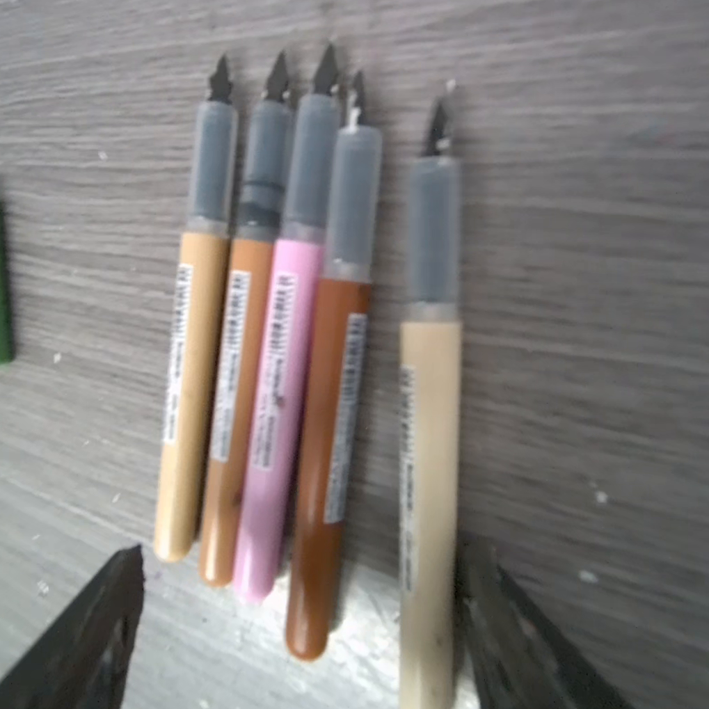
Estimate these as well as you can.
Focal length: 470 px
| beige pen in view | Yes. |
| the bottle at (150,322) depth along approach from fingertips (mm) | Bottle not found. |
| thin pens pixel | (271,354) |
